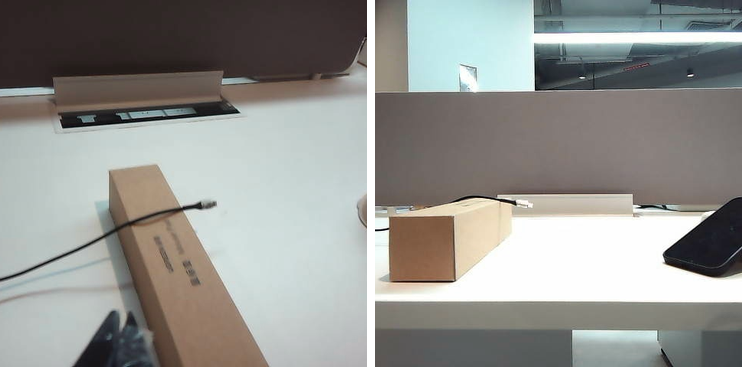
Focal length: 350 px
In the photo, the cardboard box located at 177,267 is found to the right of the gripper.
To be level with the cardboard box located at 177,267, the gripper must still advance 19 centimetres.
